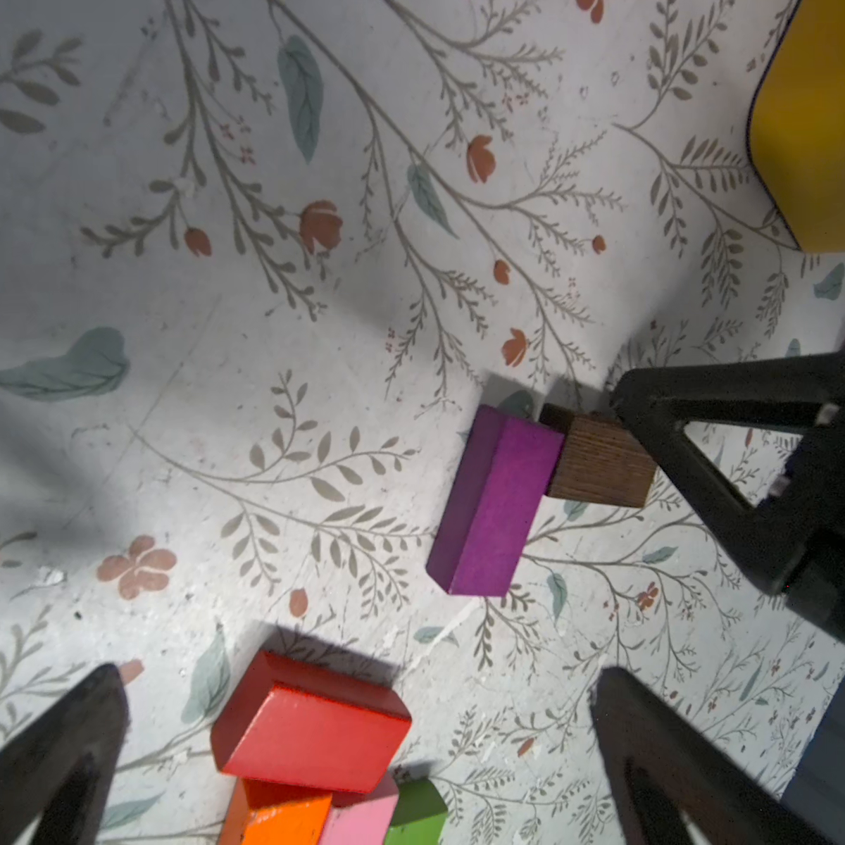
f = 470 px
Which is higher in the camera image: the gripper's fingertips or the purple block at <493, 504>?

The purple block at <493, 504>.

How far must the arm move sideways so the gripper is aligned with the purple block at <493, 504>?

4.2 cm to the right.

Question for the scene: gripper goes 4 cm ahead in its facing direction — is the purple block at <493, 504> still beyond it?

Yes

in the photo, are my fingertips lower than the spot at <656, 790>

No.

